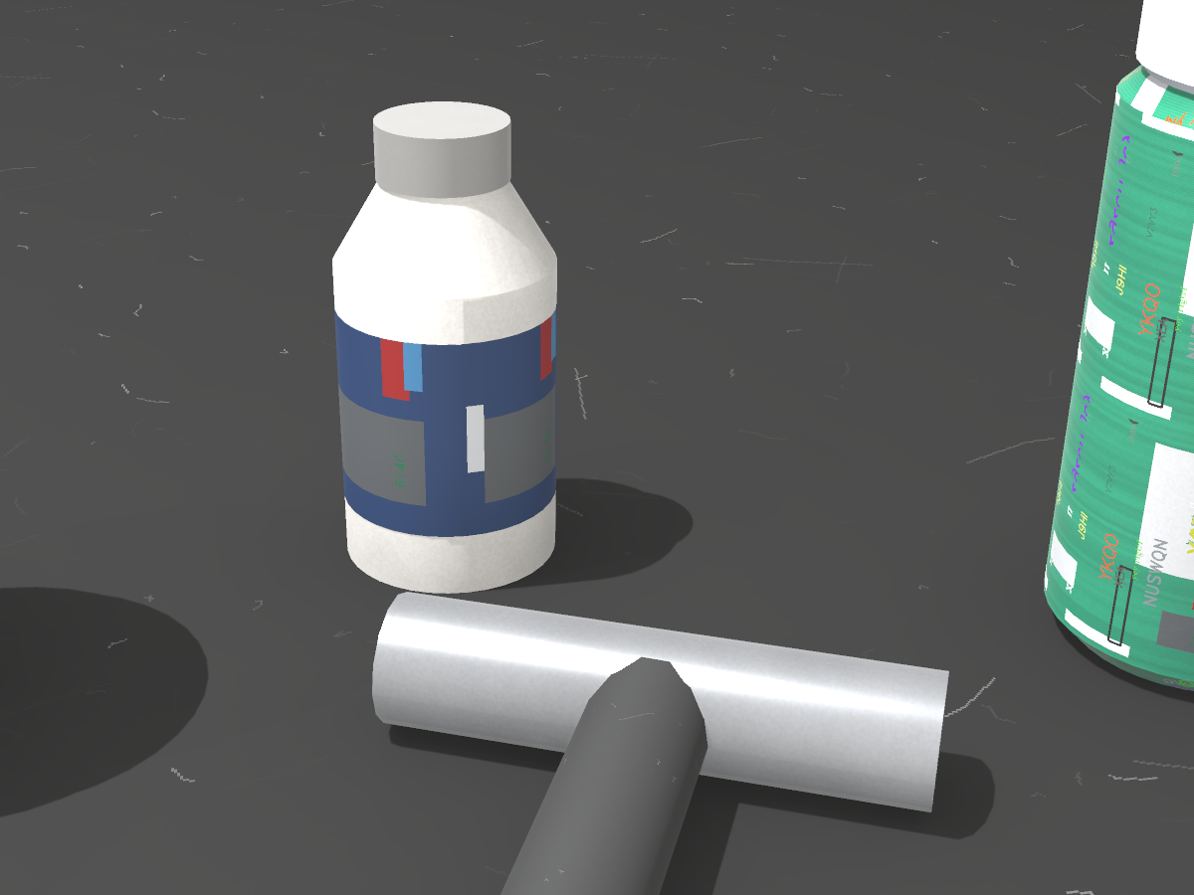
the bottle @ column 447, row 359 or the hammer @ column 651, row 725 farther away: the bottle
measured depth of the surface at column 166, row 476: 45.9 cm
the surface at column 1065, row 459 distance from lens: 38.5 cm
viewer distance to the surface at column 401, row 208: 38.0 cm
the surface at column 429, row 587 depth beyond the surface at column 1117, row 237: 5.6 cm
the surface at column 864, row 523 depth estimate: 44.2 cm
